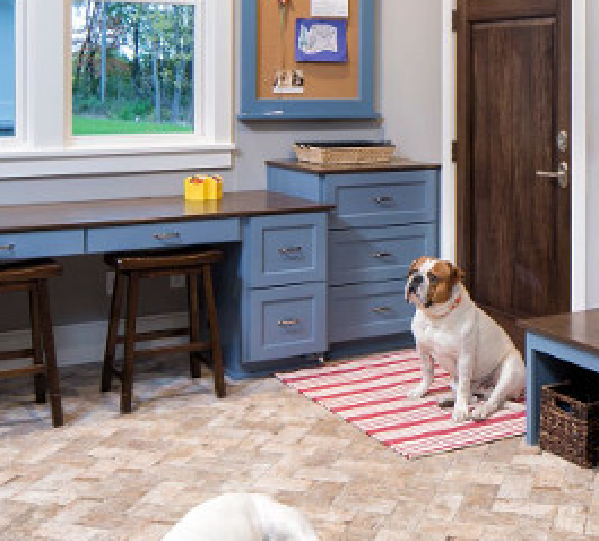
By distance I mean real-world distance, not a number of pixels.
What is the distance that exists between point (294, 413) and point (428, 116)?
181 cm

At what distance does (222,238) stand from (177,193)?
0.77 m

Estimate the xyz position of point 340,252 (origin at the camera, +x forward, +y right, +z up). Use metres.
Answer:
(4.99, 0.20, 0.09)

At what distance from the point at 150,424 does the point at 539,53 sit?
2.19m

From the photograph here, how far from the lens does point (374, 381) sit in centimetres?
463

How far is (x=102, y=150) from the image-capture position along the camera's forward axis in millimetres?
5072

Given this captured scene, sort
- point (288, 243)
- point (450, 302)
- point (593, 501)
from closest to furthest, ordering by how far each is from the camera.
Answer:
point (593, 501) → point (450, 302) → point (288, 243)

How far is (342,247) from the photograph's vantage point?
4988mm

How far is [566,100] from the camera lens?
14.1 feet

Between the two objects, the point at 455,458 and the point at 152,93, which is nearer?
the point at 455,458

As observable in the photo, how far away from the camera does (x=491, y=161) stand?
481 centimetres

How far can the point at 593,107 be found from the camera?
13.5ft

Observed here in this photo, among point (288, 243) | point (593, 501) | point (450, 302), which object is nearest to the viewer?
point (593, 501)

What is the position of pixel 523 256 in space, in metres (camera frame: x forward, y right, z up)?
(4.62, 0.99, 0.06)

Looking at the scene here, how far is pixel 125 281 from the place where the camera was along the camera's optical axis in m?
4.59

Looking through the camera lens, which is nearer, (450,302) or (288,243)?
(450,302)

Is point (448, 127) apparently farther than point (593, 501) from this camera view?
Yes

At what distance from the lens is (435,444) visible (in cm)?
376

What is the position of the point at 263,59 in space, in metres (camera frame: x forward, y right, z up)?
(5.36, -0.17, 1.05)

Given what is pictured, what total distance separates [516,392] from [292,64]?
2185mm

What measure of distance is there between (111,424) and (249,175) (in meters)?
1.67

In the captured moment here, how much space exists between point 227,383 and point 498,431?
1.30 metres

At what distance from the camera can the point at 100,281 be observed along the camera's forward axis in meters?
5.13
